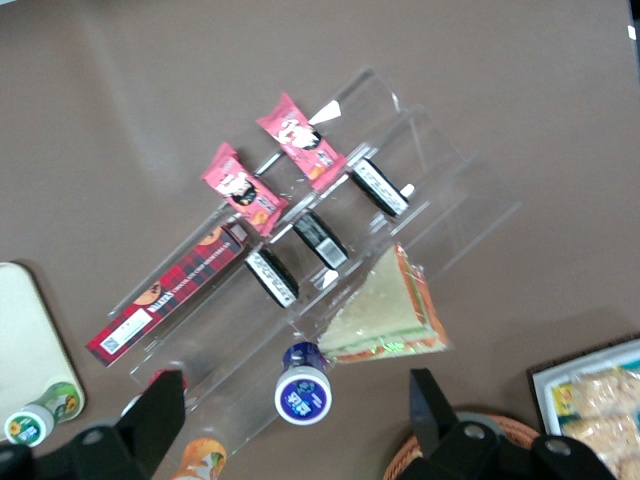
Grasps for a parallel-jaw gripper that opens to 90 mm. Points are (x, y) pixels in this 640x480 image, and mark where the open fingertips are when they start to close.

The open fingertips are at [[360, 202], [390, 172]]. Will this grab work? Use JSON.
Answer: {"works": true}

